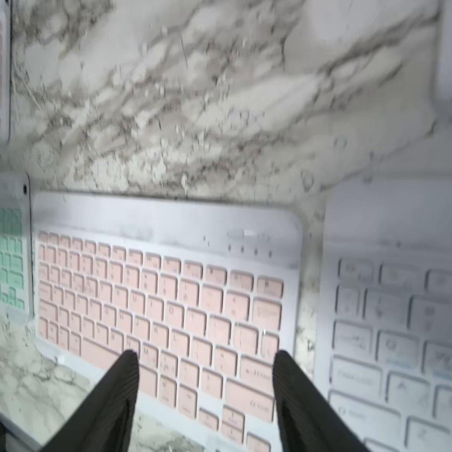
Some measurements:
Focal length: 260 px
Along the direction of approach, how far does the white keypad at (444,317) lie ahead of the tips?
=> 0.020 m
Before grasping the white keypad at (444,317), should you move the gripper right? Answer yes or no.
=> Yes
